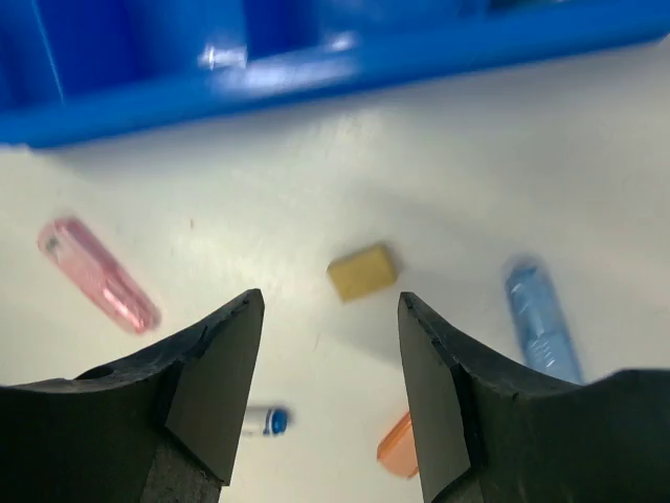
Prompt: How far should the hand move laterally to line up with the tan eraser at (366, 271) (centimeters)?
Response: right 1.7 centimeters

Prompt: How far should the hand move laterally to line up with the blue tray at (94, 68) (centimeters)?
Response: left 10.7 centimeters

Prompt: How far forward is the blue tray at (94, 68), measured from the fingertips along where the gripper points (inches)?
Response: 3.8 inches

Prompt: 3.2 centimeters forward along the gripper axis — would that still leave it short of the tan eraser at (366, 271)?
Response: yes

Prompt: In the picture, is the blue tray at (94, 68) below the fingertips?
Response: no

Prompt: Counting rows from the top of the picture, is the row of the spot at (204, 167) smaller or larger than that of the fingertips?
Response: smaller

